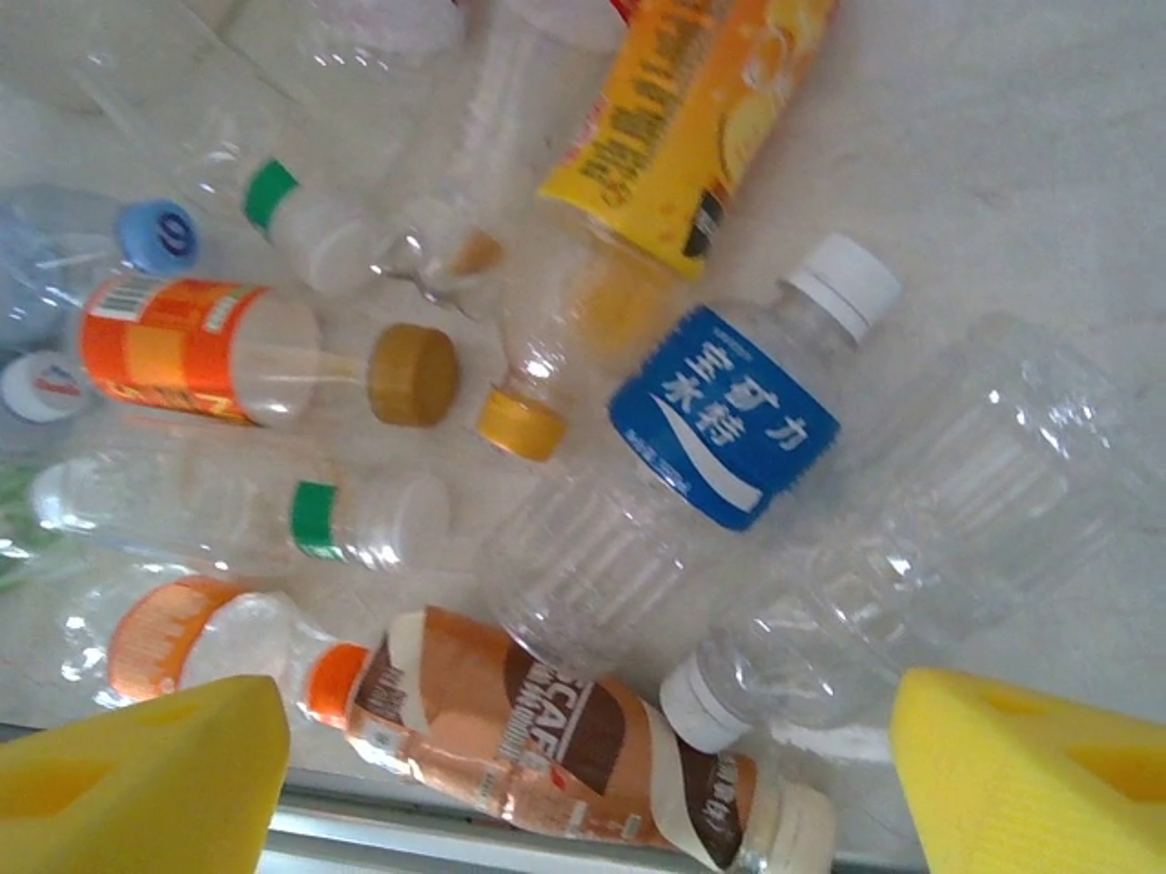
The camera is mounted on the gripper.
Input: One person says the blue cap at (x=159, y=241) is left of the white cap at (x=840, y=274) in the camera view; another says right. Which word did the mistaken person use: right or left?
Output: right
Input: If you swept your gaze across the photo from one side edge to the other, which edge, right or left, should you start from to reach the blue cap at (x=159, y=241) as early as possible?
Output: left
Input: To drag a selection box from the center of the green label at (x=314, y=501) to the center of the blue cap at (x=159, y=241) in top-origin pixel coordinates, would the y displacement be negative or positive?
Output: negative
Input: If the photo is rotated 90 degrees clockwise, which ends up farther right: the white cap at (x=840, y=274) or the green label at (x=314, y=501)?
Output: the white cap
Input: After a horizontal mirror of the image, is the orange label at (x=155, y=335) found to the left or right of the white cap at (x=840, y=274)?
Output: right
Input: If the white cap at (x=840, y=274) and the blue cap at (x=159, y=241) were towed in a line straight toward the camera, would the blue cap at (x=159, y=241) be in front?
Output: no
